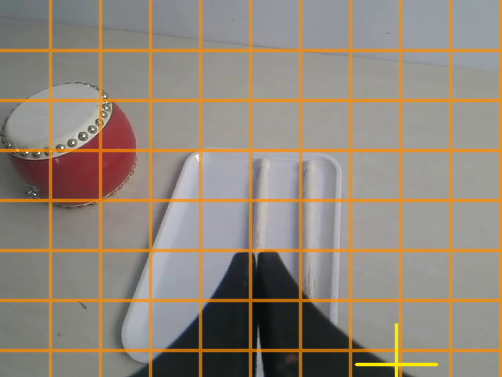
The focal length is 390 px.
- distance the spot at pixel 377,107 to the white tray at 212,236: 288 millimetres.
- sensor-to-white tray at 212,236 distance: 417 millimetres.
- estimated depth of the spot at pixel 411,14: 532 millimetres.
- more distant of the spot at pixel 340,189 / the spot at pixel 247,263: The spot at pixel 340,189.
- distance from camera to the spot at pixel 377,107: 529 millimetres.
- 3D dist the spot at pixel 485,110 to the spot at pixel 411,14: 162 millimetres.
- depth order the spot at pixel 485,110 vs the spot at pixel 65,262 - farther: The spot at pixel 485,110.
